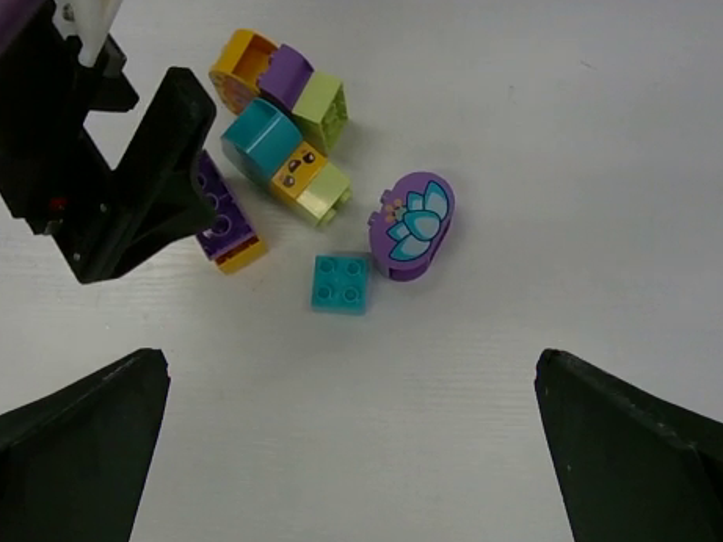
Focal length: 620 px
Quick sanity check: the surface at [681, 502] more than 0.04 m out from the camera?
yes
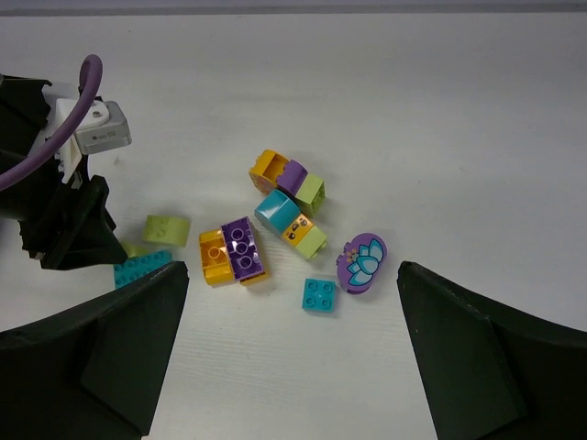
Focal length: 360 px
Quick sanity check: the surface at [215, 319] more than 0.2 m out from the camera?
yes
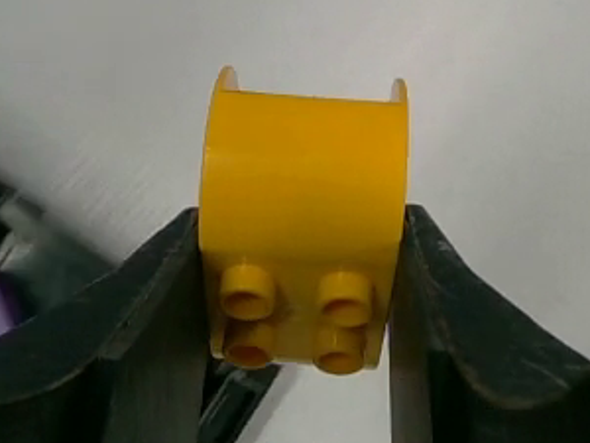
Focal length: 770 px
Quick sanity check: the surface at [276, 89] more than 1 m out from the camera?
no
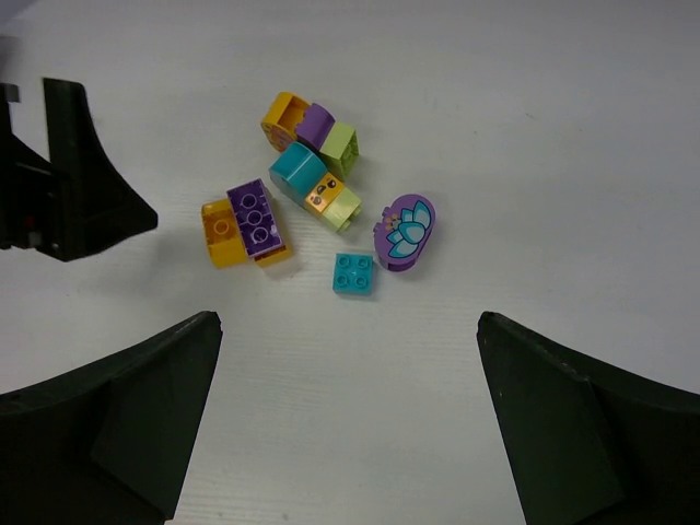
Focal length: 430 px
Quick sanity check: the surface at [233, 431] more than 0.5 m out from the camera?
no
